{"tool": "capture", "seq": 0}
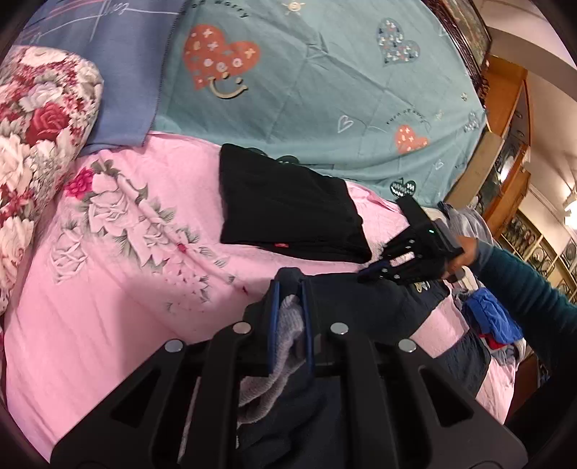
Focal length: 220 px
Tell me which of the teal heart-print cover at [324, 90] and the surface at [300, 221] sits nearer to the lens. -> surface at [300, 221]
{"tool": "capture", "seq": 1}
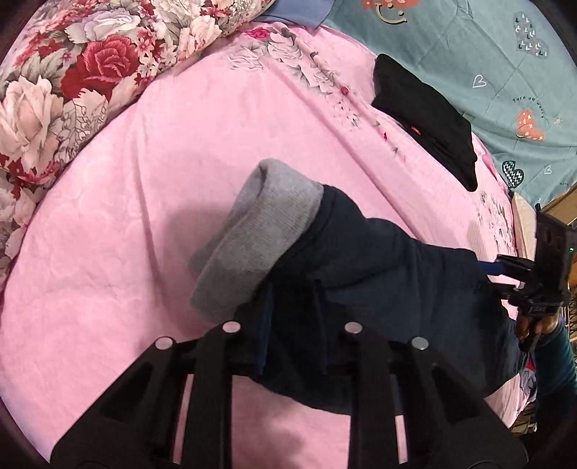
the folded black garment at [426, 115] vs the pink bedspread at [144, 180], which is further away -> folded black garment
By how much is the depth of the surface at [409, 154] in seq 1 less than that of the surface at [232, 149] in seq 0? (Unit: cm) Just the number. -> 10.5
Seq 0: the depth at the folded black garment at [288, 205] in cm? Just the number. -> 35.6
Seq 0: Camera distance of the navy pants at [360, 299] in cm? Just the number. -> 31.8
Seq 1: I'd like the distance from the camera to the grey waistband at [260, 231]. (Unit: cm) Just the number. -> 10.7
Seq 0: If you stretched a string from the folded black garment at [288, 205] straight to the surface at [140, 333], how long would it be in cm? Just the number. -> 27.9
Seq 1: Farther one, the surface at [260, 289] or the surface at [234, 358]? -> surface at [260, 289]
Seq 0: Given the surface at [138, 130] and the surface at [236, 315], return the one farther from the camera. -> surface at [138, 130]
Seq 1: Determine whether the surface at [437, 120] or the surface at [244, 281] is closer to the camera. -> surface at [244, 281]
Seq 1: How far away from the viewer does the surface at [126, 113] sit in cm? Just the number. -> 14.7
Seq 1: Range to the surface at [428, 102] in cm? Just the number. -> 31.9
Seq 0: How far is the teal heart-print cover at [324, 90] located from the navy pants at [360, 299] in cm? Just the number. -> 42.7
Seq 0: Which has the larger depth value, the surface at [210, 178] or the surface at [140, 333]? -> surface at [210, 178]
